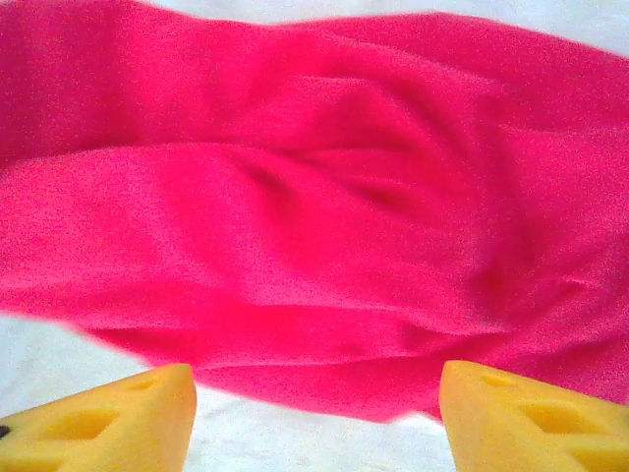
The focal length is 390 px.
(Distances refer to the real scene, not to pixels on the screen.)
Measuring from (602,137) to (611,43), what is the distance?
0.040 m

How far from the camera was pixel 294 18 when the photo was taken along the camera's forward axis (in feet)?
0.794

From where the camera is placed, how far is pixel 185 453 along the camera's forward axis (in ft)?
0.290

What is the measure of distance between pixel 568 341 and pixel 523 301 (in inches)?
0.95

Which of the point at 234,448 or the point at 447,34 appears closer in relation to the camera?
the point at 447,34

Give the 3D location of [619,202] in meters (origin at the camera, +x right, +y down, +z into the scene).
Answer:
(0.127, -0.015, 0.157)

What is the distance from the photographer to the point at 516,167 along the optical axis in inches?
6.89

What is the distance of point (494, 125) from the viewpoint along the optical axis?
17.7 cm

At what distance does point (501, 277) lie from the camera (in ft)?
0.594

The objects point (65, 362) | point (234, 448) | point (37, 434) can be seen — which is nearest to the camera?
point (37, 434)

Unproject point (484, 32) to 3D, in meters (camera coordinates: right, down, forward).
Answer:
(0.084, -0.099, 0.184)

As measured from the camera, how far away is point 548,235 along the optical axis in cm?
17.3

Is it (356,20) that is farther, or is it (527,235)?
(356,20)

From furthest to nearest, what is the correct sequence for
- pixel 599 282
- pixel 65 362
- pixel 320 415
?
pixel 65 362 > pixel 320 415 > pixel 599 282

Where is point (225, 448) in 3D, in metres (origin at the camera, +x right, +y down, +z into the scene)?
(-0.065, 0.162, 0.294)

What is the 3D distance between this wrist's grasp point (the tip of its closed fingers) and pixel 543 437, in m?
0.048

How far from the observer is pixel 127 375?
13.99 inches

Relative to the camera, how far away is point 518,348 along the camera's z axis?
177 mm

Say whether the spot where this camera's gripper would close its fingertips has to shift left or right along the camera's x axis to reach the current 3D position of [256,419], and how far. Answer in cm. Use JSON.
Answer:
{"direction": "left", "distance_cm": 4.0}

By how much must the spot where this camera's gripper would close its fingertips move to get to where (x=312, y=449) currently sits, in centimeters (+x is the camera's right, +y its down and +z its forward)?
(0.0, 10.5, 16.0)

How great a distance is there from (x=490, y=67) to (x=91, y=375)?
42.9 cm

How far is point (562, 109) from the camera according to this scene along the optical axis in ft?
0.561

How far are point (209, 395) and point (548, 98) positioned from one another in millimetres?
292

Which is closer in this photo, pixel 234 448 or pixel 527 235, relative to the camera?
pixel 527 235

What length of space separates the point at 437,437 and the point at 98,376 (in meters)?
0.329

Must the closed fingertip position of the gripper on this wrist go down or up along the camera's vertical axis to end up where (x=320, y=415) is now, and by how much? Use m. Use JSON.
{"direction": "down", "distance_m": 0.080}

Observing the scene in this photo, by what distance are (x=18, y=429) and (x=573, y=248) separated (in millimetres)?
196
